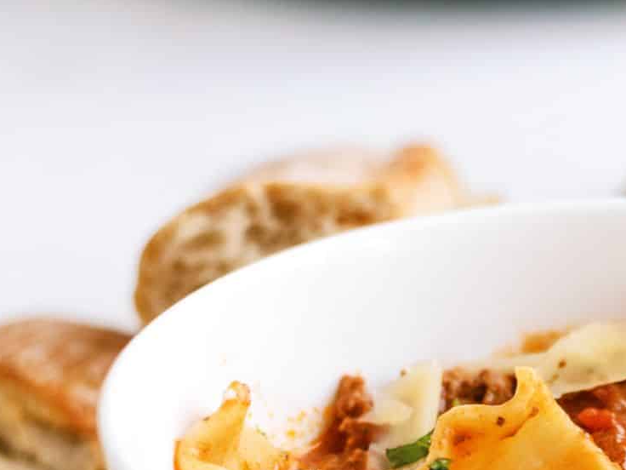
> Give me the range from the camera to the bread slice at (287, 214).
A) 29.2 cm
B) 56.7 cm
B)
